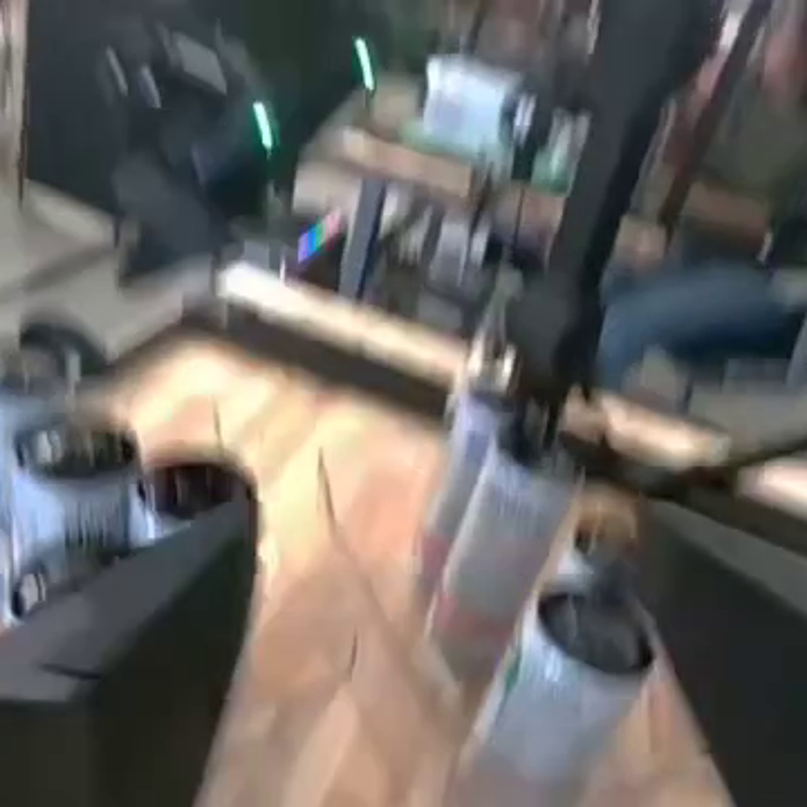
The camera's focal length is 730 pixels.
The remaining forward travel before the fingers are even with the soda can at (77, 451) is 20.7 cm.
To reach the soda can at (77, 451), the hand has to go left.
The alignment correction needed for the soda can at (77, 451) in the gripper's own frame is 15.5 cm to the left and 7.6 cm down.
